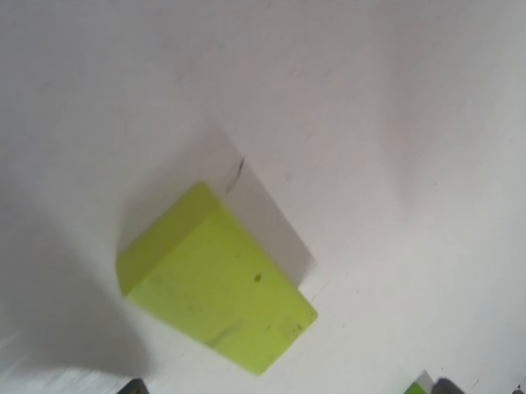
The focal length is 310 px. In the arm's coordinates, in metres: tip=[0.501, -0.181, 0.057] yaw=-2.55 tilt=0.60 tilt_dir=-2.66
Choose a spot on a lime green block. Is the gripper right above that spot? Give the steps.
Lime green block: pixel (197, 273)
Going straight down, the gripper lands at: (253, 355)
Gap right in the image ~ -0.013 m
Gap up in the image ~ 0.038 m
Image right, in the arm's axes = (cos(yaw), sin(yaw)) = (cos(-2.55), sin(-2.55)) = (-0.830, -0.558)
Image up, in the arm's axes = (-sin(yaw), cos(yaw)) = (0.558, -0.830)
Move = gap right * image right + gap up * image up = -0.013 * (-0.830, -0.558) + 0.038 * (0.558, -0.830) = (0.032, -0.024) m
Target = tip + move = (0.501, -0.181) + (0.032, -0.024) = (0.533, -0.205) m
Length of the move = sqrt(0.032**2 + (-0.024)**2) = 0.040 m
Lined up (within 0.02 m)? 0.040 >= 0.02, so no
